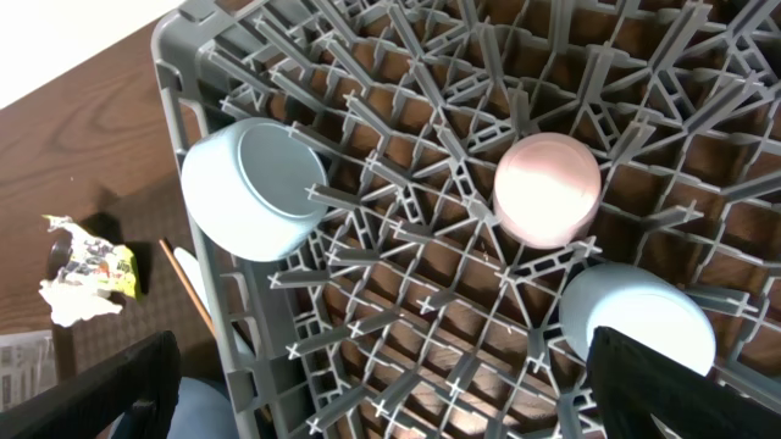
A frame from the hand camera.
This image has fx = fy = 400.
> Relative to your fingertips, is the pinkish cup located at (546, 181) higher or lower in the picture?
higher
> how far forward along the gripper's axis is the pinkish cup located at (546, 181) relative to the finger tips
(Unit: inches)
about 5.5 inches
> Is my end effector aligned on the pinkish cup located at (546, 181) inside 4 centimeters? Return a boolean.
false
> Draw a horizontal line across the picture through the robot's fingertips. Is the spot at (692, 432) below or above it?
below
